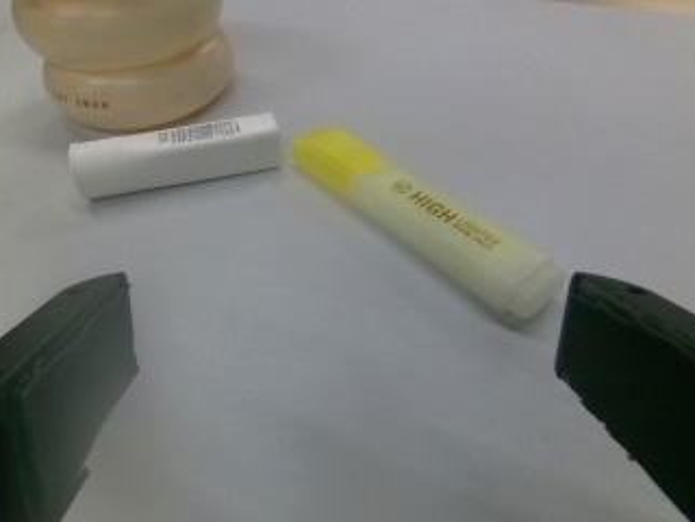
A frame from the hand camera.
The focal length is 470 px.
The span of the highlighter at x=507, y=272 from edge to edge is 2 cm.
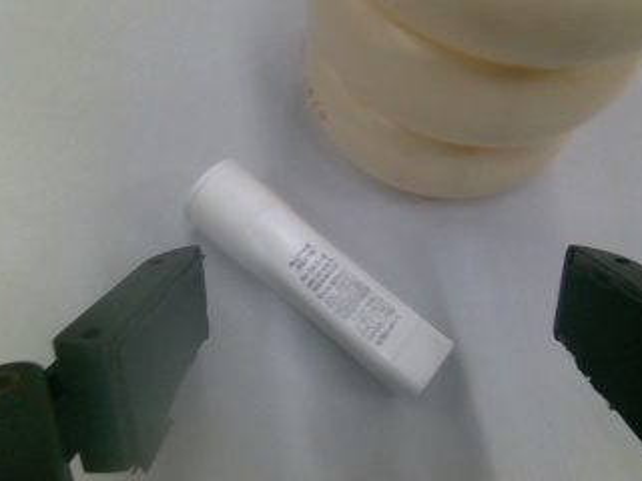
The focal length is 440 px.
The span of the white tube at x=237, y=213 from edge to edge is 2 cm.
